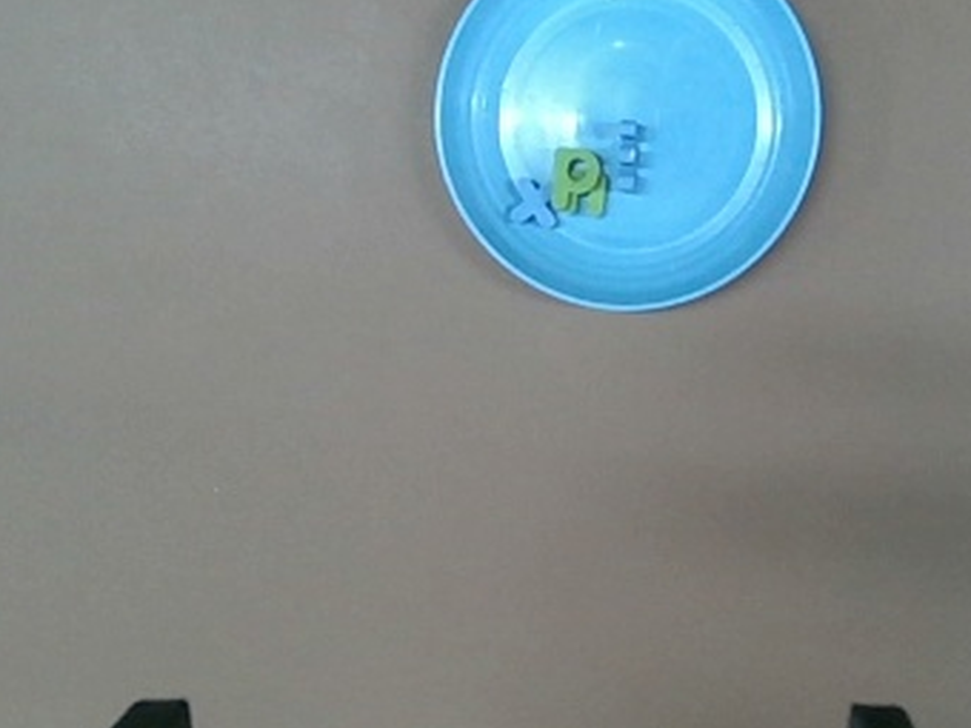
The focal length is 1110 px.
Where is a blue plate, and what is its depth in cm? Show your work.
Location: (626, 115)
Endpoints: (438, 115), (818, 115)
Span in the image = 818 - 438 = 380 px
Actual span ≈ 19.7 cm
Depth = focal length * actual span / span in the image = 1110 * 19.7 / 380 = 57.5 cm
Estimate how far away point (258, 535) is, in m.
0.630
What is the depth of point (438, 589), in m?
0.631
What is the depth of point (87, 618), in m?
0.640
